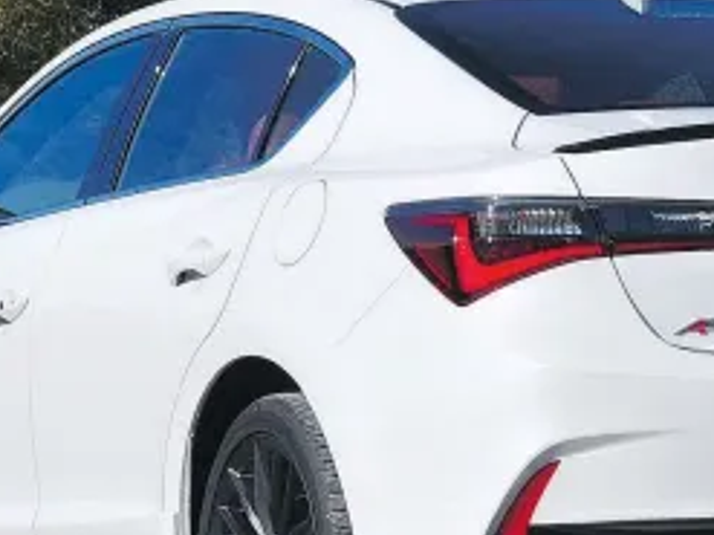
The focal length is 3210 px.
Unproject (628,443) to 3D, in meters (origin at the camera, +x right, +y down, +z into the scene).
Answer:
(0.50, 0.33, 5.96)

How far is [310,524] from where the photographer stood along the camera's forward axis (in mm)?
6466

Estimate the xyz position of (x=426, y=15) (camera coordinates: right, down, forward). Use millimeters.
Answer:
(152, -551, 7044)

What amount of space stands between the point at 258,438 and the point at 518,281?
83 centimetres

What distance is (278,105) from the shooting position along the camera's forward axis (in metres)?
7.05

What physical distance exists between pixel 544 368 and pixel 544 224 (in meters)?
0.28

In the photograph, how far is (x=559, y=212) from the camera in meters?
6.01

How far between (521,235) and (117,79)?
2079mm

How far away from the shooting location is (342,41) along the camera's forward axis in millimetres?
6972

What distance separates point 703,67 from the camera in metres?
6.85

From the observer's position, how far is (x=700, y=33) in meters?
7.09

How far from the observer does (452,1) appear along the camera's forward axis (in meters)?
7.20

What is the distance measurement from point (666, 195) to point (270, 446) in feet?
3.38

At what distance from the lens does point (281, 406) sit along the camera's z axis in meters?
6.49

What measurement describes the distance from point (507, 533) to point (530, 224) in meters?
0.58

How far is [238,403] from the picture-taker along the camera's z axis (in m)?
6.80

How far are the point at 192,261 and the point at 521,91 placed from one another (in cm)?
82

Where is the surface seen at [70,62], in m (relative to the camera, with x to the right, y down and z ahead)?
(-0.71, -0.51, 8.05)
